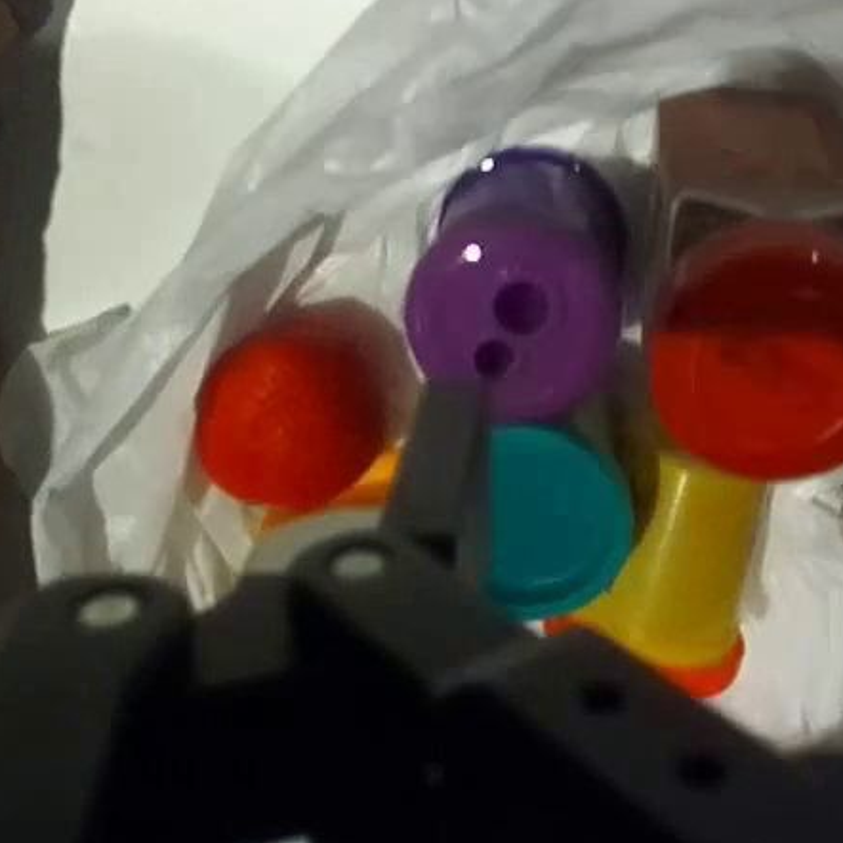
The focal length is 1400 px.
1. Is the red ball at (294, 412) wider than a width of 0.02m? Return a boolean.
True
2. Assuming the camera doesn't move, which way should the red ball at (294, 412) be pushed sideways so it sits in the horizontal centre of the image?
Right.
